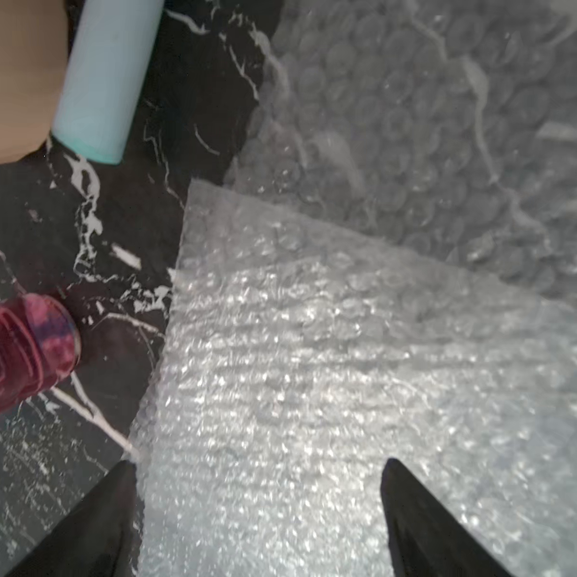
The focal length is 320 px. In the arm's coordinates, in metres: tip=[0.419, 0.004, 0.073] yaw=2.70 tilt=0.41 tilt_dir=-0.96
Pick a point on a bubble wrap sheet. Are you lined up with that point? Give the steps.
Bubble wrap sheet: pixel (348, 353)
Going straight down, the gripper lands at: (307, 378)
Gap right in the picture ~ 0.017 m
Gap up in the picture ~ 0.015 m
Picture right, in the arm's axes = (cos(yaw), sin(yaw)) = (cos(2.70), sin(2.70)) = (-0.904, 0.427)
Picture up, in the arm's axes = (-sin(yaw), cos(yaw)) = (-0.427, -0.904)
Move = gap right * picture right + gap up * picture up = 0.017 * (-0.904, 0.427) + 0.015 * (-0.427, -0.904) = (-0.022, -0.006) m
Target = tip + move = (0.419, 0.004) + (-0.022, -0.006) = (0.397, -0.002) m
Length of the move = sqrt((-0.022)**2 + (-0.006)**2) = 0.023 m
Lined up (within 0.02 m)? 0.023 >= 0.02, so no
